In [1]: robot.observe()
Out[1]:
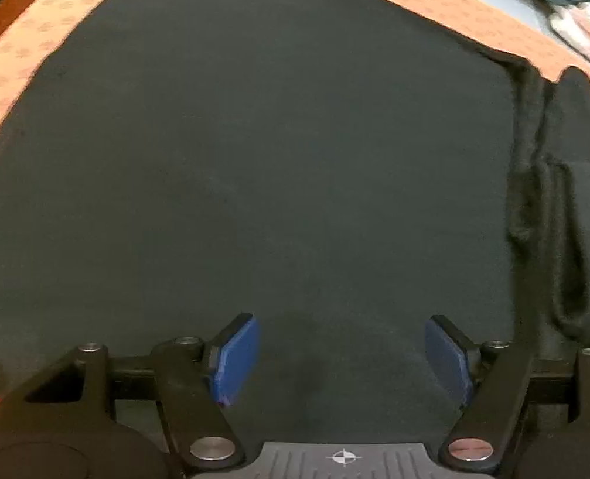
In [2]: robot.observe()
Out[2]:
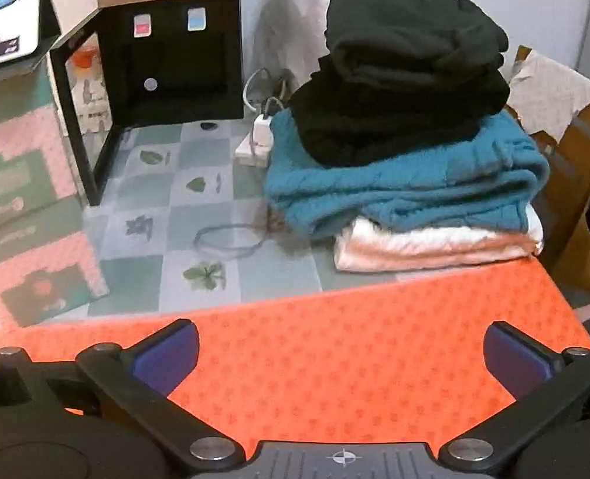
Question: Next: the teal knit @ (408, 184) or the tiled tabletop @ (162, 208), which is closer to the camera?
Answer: teal knit

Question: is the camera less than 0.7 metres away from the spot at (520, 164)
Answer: Yes

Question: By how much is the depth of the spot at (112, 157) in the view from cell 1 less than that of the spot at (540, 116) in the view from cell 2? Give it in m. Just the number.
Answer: 0.755

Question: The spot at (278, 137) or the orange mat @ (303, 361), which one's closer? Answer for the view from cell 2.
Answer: orange mat @ (303, 361)

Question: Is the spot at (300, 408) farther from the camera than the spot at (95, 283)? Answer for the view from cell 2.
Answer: No

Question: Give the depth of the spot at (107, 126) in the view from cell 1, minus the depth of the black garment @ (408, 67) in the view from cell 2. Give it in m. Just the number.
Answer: -0.179

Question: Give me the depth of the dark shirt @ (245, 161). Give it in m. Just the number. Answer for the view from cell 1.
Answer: 0.261

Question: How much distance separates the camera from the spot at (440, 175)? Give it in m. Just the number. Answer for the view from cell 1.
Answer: 0.297

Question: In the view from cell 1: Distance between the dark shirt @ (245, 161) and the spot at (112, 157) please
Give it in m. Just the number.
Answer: 0.080

